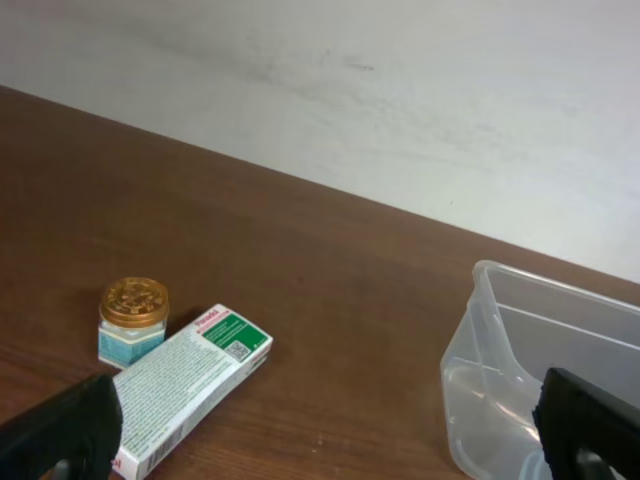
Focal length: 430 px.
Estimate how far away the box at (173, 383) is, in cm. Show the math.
Physical span: about 4.9 cm
Opposite edges: (147, 356), (204, 415)
Apparent span = sqrt((204 - 147)^2 + (415 - 356)^2) = 82 px
Distance = focal length * physical span / apparent span = 430 * 4.9 / 82 = 25.7 cm
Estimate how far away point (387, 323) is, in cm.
40.3
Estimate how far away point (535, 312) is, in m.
0.338
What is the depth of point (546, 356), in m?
0.360
